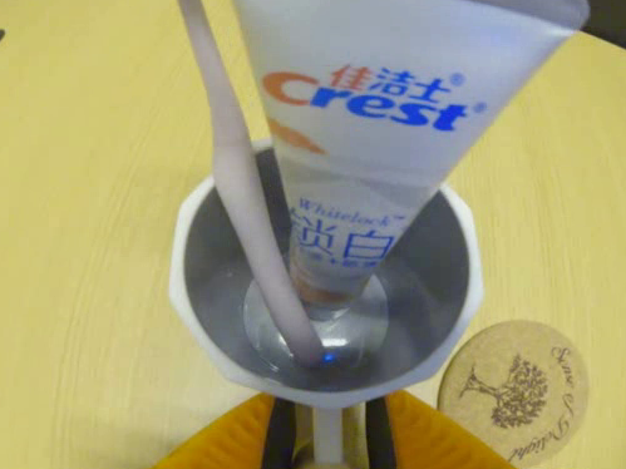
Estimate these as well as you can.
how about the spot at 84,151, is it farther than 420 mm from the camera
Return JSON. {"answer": false}
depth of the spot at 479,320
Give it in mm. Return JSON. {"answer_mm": 205}
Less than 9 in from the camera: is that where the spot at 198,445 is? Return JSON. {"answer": true}
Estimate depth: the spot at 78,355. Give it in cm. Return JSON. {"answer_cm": 18.5}
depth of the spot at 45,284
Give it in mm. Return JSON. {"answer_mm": 202}
